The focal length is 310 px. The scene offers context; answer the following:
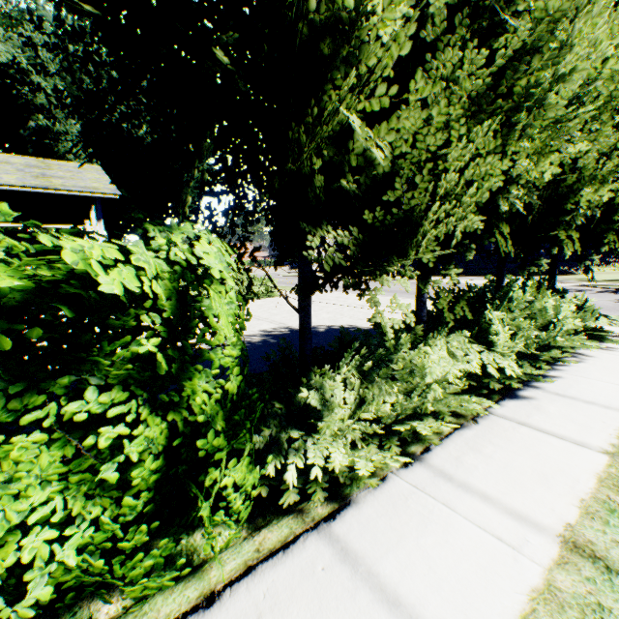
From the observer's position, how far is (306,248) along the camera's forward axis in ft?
9.56

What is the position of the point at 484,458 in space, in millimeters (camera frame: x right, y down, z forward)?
(1686, 1443, 2988)

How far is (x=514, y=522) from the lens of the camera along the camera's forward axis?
2.27m

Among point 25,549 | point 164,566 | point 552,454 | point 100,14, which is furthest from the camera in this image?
point 552,454

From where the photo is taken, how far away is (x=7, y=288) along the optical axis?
1273 mm

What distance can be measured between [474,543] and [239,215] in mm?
3048

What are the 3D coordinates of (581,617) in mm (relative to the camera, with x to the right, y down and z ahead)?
(1465, 1657, 1665)

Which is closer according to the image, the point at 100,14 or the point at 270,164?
the point at 100,14

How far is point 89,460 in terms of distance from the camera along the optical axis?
5.39ft

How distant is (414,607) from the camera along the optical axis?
68.6 inches

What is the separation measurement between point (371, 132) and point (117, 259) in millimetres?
2073

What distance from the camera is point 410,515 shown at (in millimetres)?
2359

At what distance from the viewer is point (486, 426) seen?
356 cm

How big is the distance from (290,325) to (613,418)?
7501 millimetres

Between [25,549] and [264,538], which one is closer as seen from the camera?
[25,549]

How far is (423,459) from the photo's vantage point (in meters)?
3.00

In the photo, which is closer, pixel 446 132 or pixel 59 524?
pixel 59 524

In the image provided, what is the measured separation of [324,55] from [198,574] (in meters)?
3.55

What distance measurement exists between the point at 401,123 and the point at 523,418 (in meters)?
3.59

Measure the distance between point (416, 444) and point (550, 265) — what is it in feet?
22.4

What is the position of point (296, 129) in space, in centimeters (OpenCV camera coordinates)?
(-8, -115, 197)

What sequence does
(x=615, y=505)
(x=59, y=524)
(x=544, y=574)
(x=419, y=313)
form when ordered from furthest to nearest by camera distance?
(x=419, y=313) → (x=615, y=505) → (x=544, y=574) → (x=59, y=524)

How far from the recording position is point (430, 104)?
8.36ft
